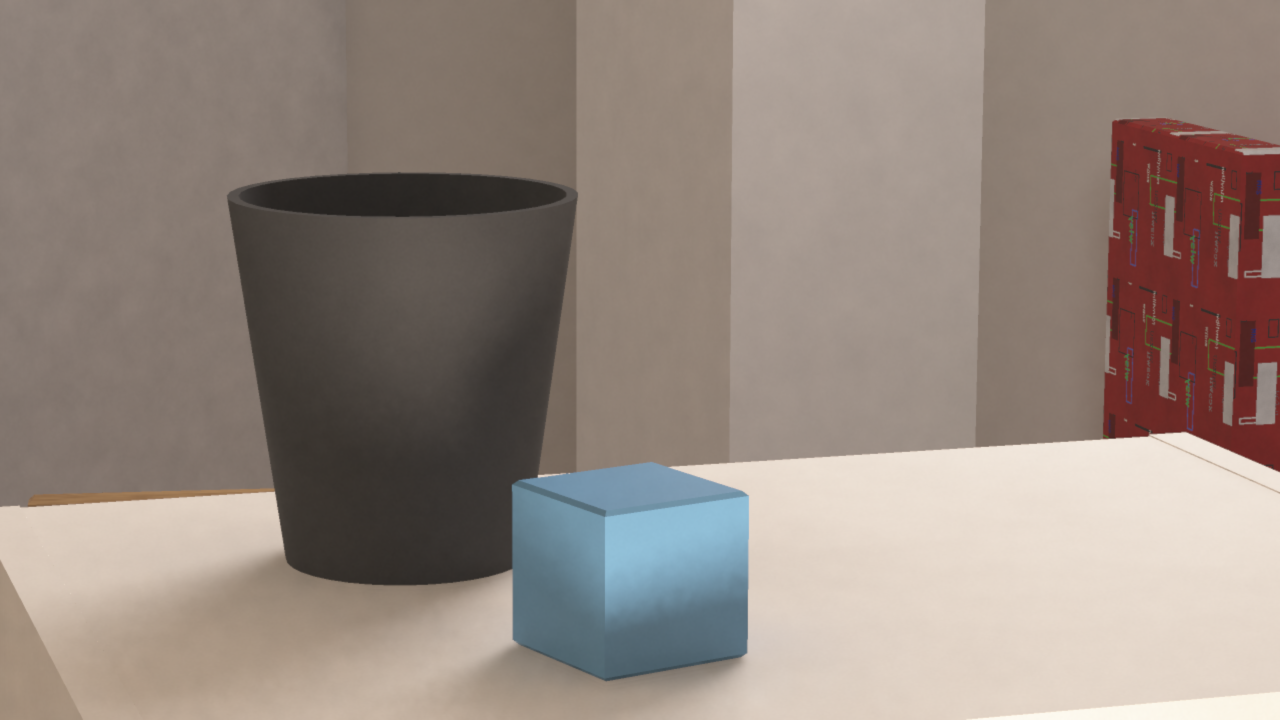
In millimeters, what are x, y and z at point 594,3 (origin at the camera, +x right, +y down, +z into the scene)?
(-52, -405, 3786)

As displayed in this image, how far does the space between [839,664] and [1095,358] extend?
3529mm

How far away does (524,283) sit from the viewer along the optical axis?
2.778ft

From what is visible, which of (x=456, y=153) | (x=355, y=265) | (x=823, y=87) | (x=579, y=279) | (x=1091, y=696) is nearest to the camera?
(x=1091, y=696)

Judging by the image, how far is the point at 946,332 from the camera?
3426 mm

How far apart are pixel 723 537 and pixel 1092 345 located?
3.537 meters

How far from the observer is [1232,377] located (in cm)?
370.9

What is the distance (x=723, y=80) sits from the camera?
3.341m

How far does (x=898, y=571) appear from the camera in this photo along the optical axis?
874 millimetres

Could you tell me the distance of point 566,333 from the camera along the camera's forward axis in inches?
189.00

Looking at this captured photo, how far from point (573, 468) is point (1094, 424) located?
0.874 metres

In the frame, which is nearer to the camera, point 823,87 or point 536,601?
point 536,601

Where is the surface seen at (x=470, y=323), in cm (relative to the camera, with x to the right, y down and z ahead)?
(-4.3, -0.9, 84.0)

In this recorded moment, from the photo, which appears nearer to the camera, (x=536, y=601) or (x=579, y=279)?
(x=536, y=601)

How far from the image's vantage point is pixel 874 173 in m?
3.373

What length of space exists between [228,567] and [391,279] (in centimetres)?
9.8

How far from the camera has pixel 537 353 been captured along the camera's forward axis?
2.820ft
